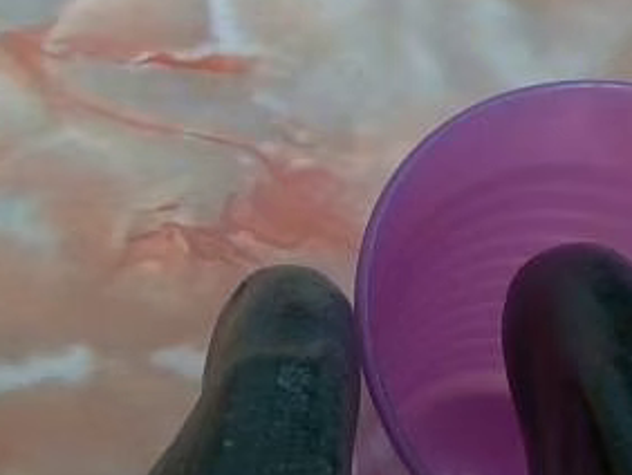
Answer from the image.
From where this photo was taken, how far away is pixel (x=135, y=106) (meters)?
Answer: 0.230
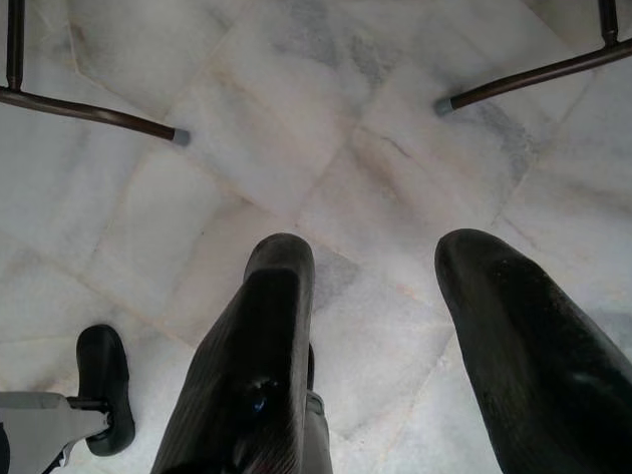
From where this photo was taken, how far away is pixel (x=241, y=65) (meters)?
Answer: 0.695
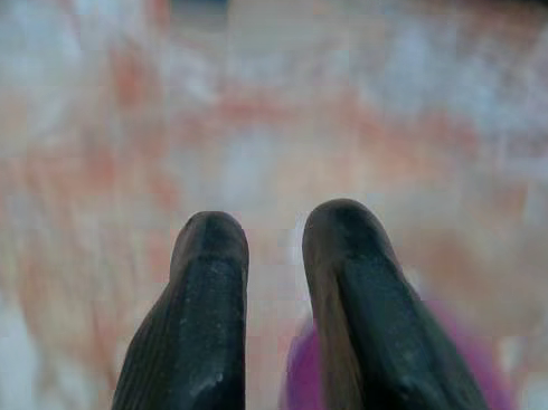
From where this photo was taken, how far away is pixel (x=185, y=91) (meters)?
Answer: 0.385
